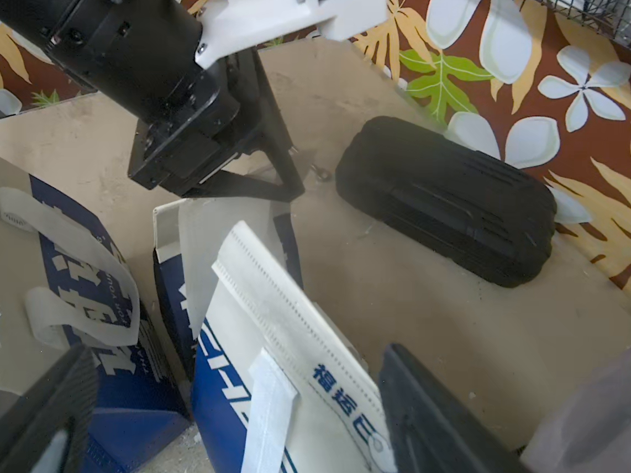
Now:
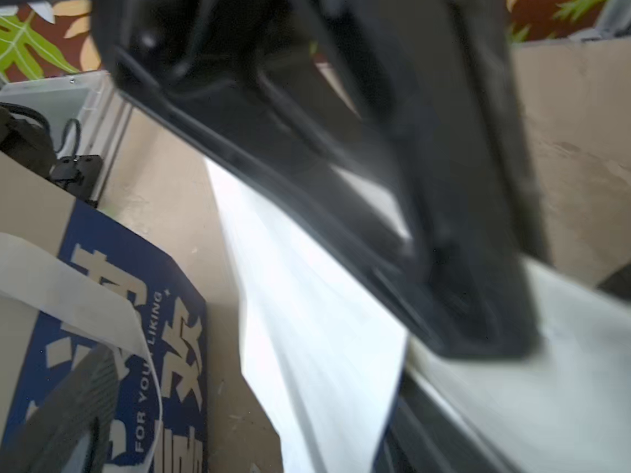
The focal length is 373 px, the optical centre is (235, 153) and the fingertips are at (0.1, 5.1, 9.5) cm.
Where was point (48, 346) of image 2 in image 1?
[53, 259]
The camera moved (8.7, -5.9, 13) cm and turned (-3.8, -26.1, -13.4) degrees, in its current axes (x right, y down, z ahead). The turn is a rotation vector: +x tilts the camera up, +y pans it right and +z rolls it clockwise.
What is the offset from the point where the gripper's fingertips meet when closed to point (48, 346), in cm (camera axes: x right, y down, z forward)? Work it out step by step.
Same point in image 1: (53, 259)
Lens distortion: small
Corrected for the turn = (53, 259) rotated by (3.8, 26.1, 13.4) degrees = (221, 202)
Parallax in x = 221 - 48 = 173 px
Pixels from centre = 221 - 235 = -14 px
Depth = (focal length × move right - pixels from centre × move ahead) / parallax = (373 × 8.7 - (-14) × 13) / 173 = (3245.1 - (-182)) / 173 = 3427.1 / 173 = 19.8 cm
Right of the camera ≈ -10.0 cm
Down from the camera ≈ 9.6 cm
From the fingertips = (right, down, depth) - fingertips = (-10.0, 9.6, 19.8) - (0.1, 5.1, 9.5) = (-10.1, 4.5, 10.3) cm
Between the fingers? no
